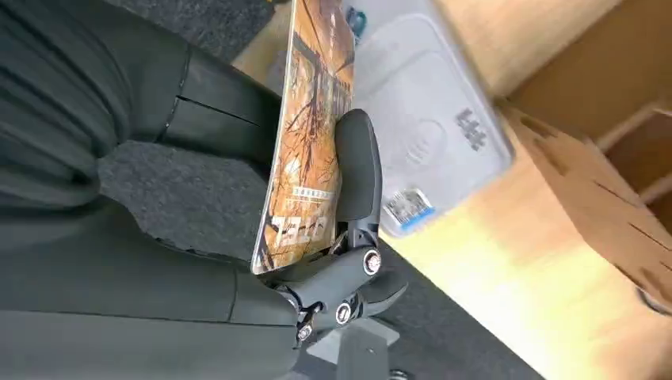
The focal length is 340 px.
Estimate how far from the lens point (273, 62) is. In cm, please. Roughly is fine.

19 cm.

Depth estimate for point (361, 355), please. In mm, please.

1402 mm.

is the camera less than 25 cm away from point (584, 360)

No.

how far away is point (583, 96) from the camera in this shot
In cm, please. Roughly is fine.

16 cm.

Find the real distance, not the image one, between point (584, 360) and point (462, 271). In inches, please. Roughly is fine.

9 in.

